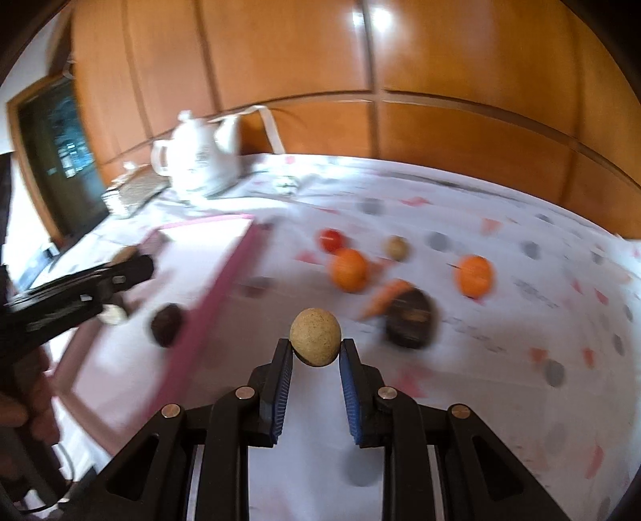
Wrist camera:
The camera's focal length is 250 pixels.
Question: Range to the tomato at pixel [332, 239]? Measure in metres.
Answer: Around 0.26 metres.

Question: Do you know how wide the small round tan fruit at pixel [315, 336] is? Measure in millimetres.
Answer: Somewhere near 25 millimetres.

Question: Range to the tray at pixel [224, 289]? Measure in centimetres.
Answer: Around 24 centimetres.

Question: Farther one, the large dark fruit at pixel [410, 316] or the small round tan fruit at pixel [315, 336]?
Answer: Farther: the large dark fruit

